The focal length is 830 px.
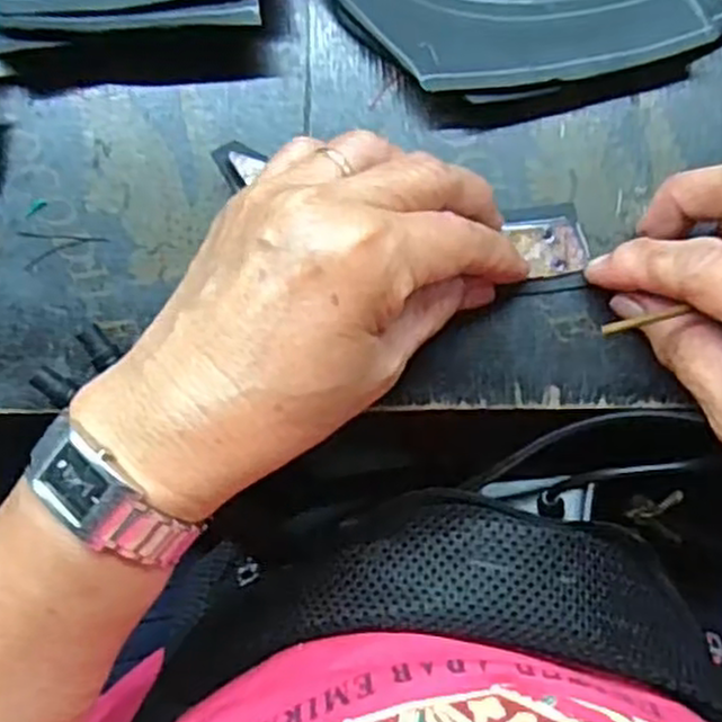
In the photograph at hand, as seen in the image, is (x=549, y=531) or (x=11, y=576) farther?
(x=549, y=531)

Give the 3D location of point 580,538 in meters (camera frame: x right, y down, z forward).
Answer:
(0.083, 0.067, 0.320)

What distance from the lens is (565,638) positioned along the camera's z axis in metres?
0.305

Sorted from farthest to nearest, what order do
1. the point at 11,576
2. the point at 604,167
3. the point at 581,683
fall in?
the point at 604,167
the point at 581,683
the point at 11,576

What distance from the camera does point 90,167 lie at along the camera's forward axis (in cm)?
31.3

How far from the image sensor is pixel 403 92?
309mm

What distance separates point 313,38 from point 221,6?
38mm

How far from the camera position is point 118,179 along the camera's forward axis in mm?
313

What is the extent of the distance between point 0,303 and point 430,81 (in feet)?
0.593

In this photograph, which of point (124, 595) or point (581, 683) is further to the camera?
point (581, 683)

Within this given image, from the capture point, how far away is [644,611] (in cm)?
32.6

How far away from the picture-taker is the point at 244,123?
1.022 feet

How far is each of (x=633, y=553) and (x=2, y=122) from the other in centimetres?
29.6

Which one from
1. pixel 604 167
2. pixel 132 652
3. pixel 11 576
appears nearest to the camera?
pixel 11 576

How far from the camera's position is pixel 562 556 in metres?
0.314

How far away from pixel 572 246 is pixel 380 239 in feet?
0.331

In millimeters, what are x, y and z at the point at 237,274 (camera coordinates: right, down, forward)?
(-36, -25, 238)

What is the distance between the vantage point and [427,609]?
30.9 cm

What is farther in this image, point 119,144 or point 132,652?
point 132,652

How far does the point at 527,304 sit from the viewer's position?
0.998 feet

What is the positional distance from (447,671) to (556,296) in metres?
0.135

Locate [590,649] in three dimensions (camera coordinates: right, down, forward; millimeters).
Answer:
(82, 104, 306)

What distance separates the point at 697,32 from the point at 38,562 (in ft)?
0.904
